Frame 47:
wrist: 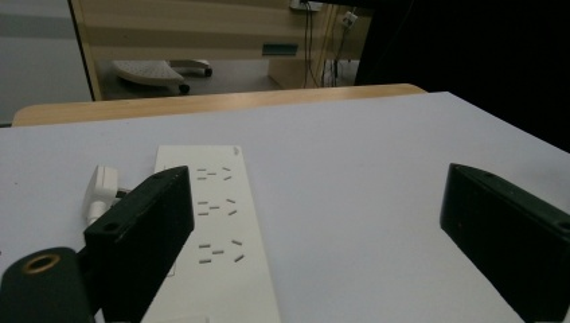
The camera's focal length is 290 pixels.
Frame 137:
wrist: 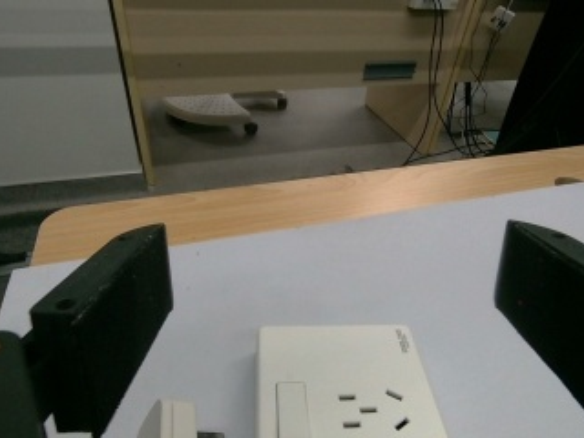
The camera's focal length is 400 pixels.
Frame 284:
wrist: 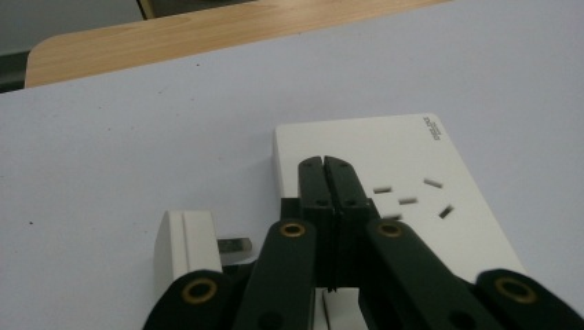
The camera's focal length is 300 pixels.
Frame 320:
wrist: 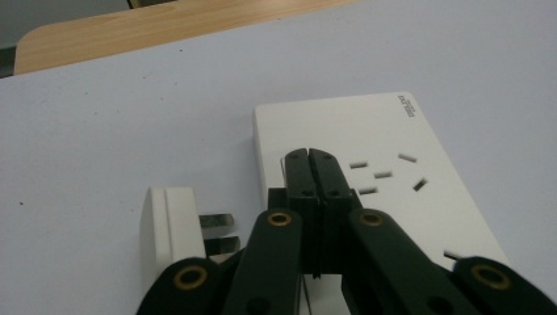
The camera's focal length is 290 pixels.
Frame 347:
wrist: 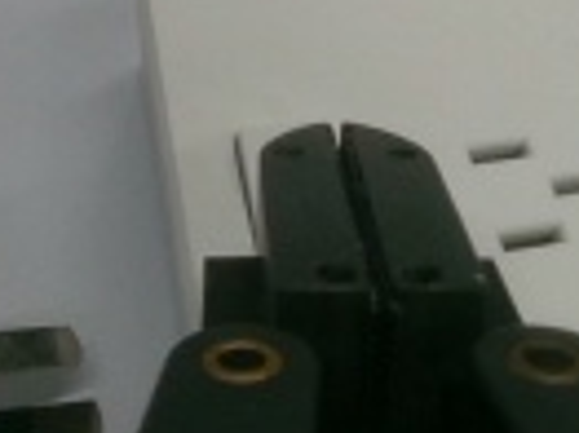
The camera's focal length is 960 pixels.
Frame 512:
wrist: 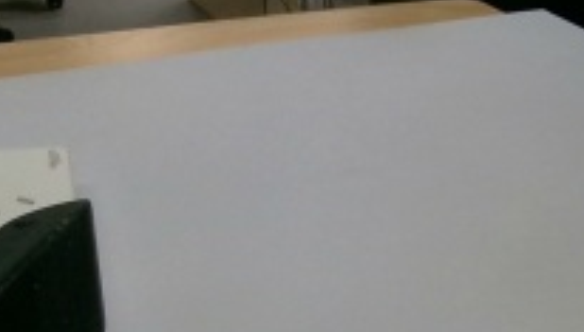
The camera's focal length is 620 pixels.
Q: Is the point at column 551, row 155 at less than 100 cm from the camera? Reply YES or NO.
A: YES
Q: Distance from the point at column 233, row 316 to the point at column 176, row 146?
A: 13.4 cm
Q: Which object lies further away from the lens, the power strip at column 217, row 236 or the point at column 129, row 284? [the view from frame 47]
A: The power strip at column 217, row 236
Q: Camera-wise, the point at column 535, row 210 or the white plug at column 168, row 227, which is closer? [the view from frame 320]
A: The white plug at column 168, row 227
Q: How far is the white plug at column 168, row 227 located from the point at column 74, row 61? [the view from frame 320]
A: 20.8 cm
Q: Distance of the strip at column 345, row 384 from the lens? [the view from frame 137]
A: 19.4 cm
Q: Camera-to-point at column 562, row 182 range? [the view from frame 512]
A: 39.5 cm
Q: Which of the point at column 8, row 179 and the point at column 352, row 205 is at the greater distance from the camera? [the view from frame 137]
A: The point at column 8, row 179
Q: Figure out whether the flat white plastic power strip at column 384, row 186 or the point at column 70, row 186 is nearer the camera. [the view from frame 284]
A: The flat white plastic power strip at column 384, row 186
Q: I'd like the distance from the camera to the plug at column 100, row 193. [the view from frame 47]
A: 22.7 cm
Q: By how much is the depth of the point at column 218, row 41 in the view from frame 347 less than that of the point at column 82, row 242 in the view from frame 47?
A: 9.1 cm
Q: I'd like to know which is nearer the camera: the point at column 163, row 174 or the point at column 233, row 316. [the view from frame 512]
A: The point at column 233, row 316
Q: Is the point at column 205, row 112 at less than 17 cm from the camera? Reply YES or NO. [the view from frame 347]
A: YES
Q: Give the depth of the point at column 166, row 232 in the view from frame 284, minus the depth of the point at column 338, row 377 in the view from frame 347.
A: 2.8 cm
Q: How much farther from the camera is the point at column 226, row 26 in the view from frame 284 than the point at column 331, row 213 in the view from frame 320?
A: 19.7 cm
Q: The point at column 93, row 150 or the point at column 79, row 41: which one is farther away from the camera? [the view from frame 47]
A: The point at column 79, row 41
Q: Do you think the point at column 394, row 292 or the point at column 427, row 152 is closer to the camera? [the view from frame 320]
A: The point at column 394, row 292
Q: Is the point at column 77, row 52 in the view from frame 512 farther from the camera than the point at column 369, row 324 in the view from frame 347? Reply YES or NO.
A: YES
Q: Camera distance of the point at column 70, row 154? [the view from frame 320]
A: 15.5 cm
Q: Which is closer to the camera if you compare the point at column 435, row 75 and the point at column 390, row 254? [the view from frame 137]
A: The point at column 390, row 254
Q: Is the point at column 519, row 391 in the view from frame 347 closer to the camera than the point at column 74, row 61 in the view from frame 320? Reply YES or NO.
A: YES
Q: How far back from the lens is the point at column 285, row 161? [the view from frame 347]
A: 9.8 cm
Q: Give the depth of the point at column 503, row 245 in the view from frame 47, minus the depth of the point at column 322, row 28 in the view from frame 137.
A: -121.9 cm
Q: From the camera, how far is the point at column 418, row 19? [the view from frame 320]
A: 23.7 cm
